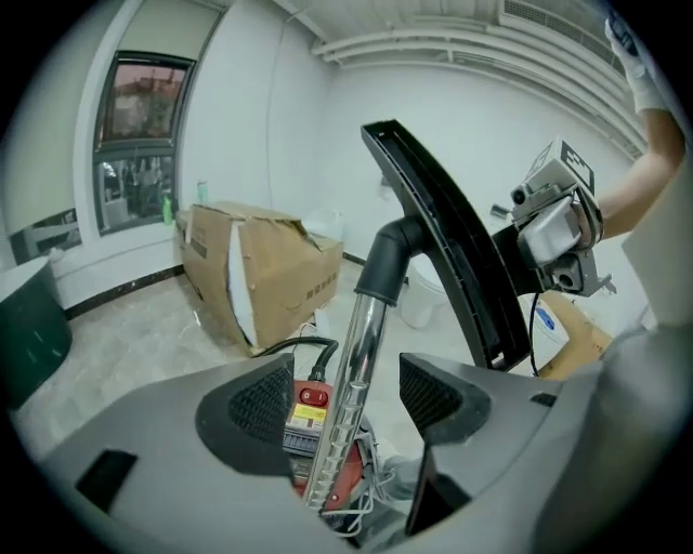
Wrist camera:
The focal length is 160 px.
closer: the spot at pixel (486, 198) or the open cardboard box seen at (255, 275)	open cardboard box seen at (255, 275)
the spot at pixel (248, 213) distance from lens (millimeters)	500
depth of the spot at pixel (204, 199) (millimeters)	865
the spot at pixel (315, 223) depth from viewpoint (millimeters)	1646
